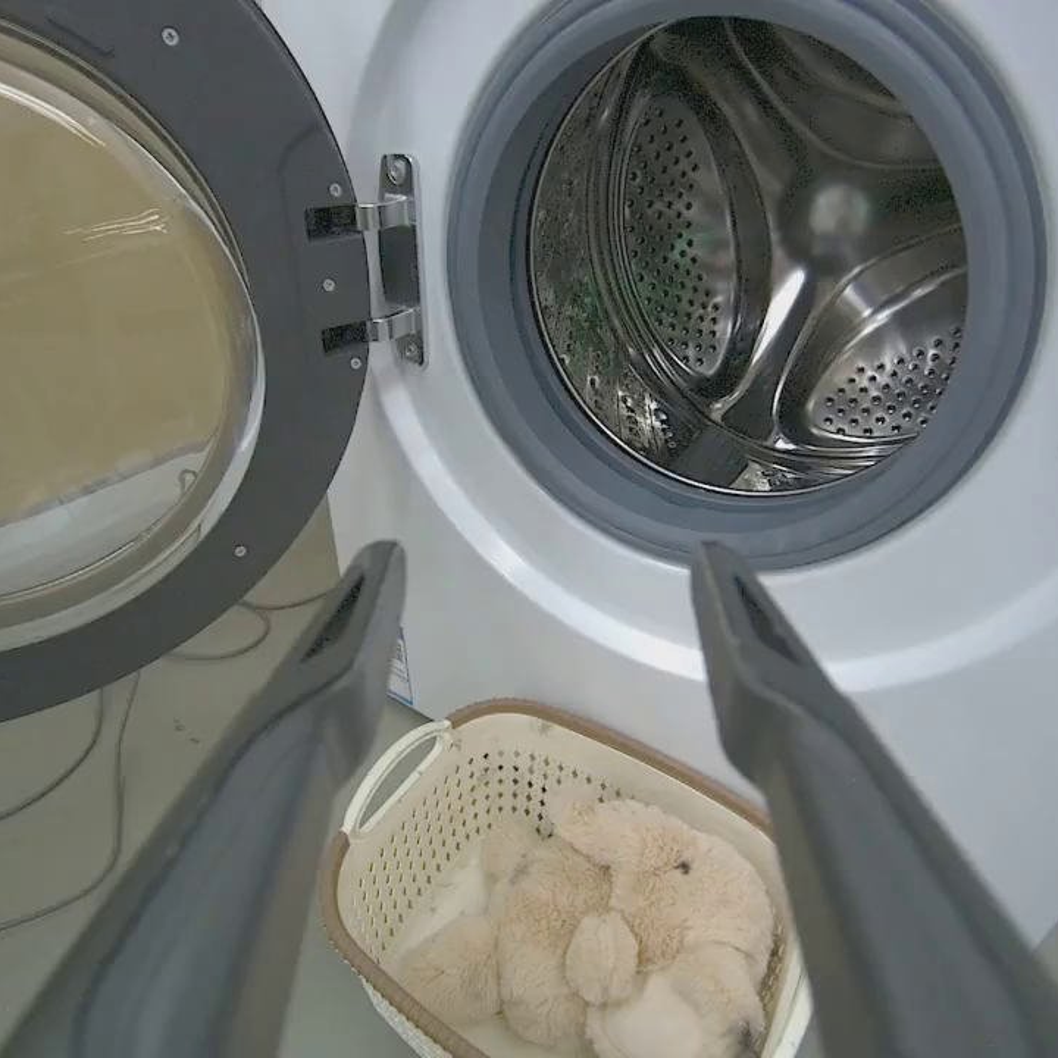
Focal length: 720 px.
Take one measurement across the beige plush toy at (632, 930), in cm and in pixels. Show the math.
True size ≈ 21.0 cm
Endpoints: (465, 916), (771, 942)
Size in the image = √((771 − 465)² + (942 − 916)²) = 307 px
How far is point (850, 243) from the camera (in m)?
0.683
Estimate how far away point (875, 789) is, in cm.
6.8
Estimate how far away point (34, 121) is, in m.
0.314
